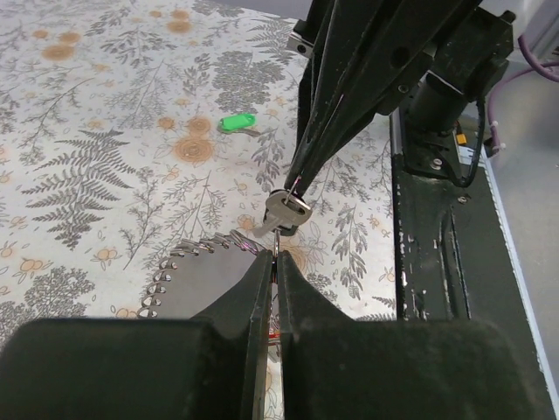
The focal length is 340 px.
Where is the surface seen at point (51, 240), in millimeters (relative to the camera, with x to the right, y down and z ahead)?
(-206, 23, 301)

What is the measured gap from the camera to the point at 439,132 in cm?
44.1

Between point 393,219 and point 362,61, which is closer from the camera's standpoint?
point 362,61

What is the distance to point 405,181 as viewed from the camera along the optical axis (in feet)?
1.317

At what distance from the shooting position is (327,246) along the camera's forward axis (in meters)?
0.336

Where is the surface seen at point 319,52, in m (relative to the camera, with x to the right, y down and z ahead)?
(0.021, -0.089, 0.186)

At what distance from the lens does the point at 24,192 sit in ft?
1.068

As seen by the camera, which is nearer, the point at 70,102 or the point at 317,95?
the point at 317,95

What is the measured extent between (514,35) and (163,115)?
396 mm

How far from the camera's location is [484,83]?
358 millimetres

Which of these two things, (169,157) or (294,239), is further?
(169,157)

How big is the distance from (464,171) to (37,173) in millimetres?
483

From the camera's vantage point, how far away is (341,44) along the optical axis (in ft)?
0.495

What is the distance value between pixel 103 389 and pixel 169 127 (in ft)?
1.346

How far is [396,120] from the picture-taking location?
18.45 inches

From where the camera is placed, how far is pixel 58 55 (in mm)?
458

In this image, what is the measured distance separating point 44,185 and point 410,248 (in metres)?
0.373

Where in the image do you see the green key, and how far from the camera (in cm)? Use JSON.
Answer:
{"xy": [235, 122], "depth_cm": 41.7}
